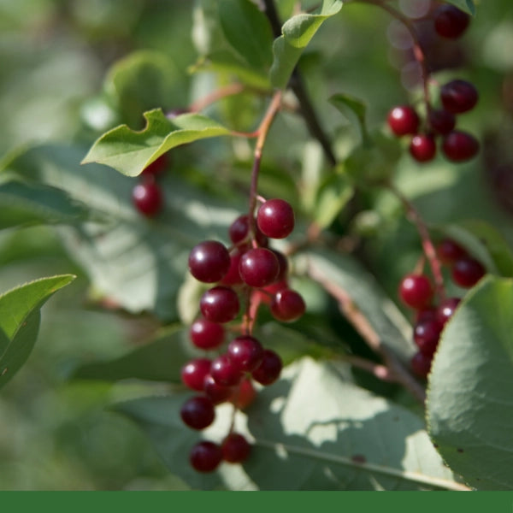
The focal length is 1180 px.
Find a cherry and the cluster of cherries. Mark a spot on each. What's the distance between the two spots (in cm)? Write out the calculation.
Cherry: pixel (209, 261), depth ≈ 24.1 cm
Cluster of cherries: pixel (221, 309), depth ≈ 24.2 cm
Gap across the image ≈ 1.0 cm
Depth gap = 24.2 − 24.1 = 0.1 cm
Total distance = √(gap across the image² + depth gap²) = √(1.0² + 0.1²) = 1.0 cm
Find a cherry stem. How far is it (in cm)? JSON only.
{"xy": [425, 241], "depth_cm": 27.9}
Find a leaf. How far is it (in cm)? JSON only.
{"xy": [305, 437], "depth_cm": 26.9}
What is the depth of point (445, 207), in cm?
36.3
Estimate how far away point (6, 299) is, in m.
0.232
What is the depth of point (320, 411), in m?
0.271
